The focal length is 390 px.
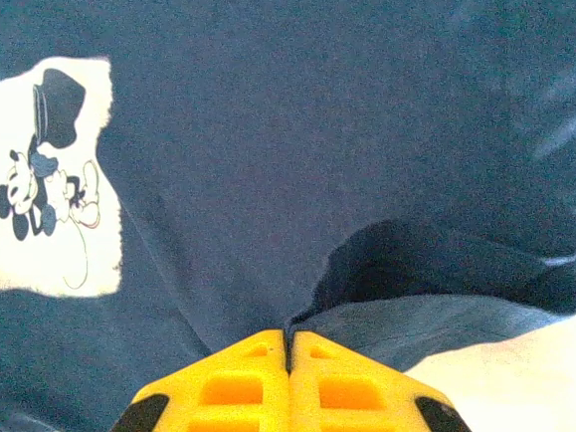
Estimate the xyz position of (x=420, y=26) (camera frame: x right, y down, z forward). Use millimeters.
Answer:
(61, -87, 177)

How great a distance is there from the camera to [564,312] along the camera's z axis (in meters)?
0.149

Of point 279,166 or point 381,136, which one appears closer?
point 381,136

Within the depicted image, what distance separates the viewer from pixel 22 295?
0.325 m

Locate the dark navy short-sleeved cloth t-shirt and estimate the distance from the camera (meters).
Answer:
(268,124), 0.215 meters

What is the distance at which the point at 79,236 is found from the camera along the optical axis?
28.9 cm

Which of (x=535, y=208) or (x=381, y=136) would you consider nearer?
(x=535, y=208)

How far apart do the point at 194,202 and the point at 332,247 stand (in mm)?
92

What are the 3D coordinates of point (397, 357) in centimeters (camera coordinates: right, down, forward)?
(4.9, 6.3, 17.4)

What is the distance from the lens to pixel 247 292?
0.730 ft

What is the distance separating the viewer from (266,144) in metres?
0.215

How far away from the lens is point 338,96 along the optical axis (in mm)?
196

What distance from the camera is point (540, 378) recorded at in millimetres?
159

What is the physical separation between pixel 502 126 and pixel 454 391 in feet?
0.385

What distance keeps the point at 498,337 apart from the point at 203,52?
217mm

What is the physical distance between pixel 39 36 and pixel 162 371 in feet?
0.916

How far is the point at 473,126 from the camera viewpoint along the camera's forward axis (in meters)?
0.168

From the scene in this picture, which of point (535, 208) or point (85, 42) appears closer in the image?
point (535, 208)
